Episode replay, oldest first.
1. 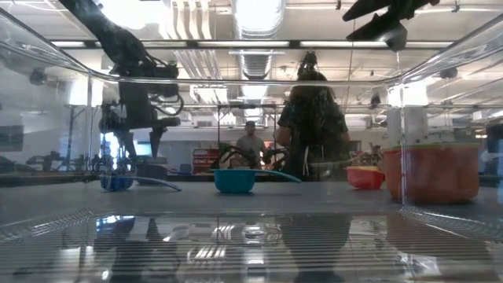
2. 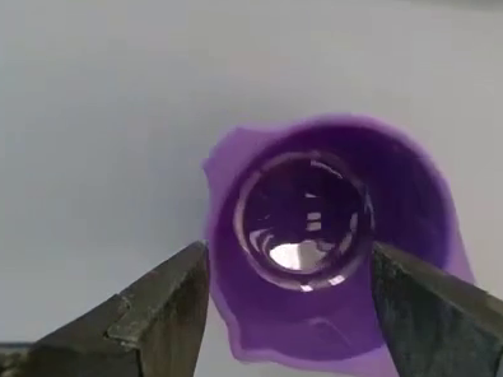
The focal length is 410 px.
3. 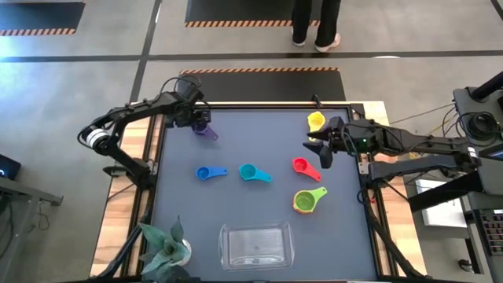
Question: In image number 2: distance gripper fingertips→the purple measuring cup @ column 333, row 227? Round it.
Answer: 5 cm

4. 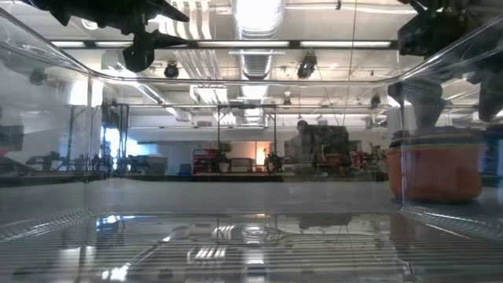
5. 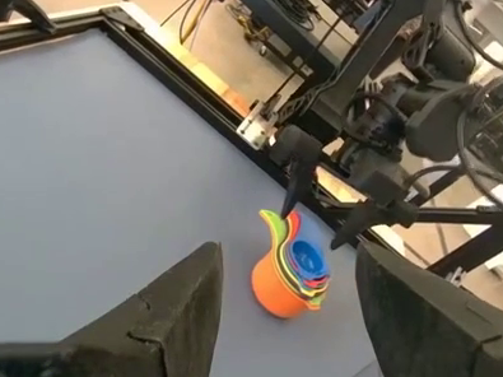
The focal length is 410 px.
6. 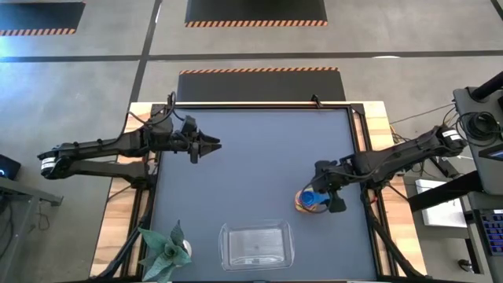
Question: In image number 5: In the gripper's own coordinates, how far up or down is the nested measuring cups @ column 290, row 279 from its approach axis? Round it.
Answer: 20 cm down

